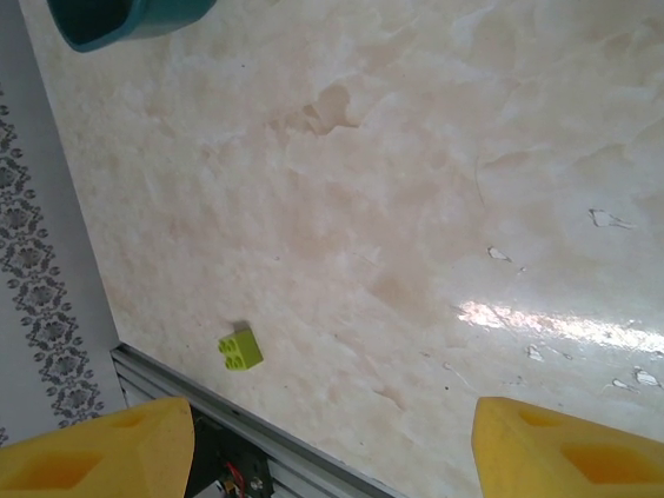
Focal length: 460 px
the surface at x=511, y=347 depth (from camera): 0.240 m
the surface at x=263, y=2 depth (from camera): 0.288 m
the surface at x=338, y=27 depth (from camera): 0.254 m
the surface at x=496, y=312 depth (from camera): 0.241 m
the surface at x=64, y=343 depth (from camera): 0.714 m
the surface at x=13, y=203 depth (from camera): 0.653 m
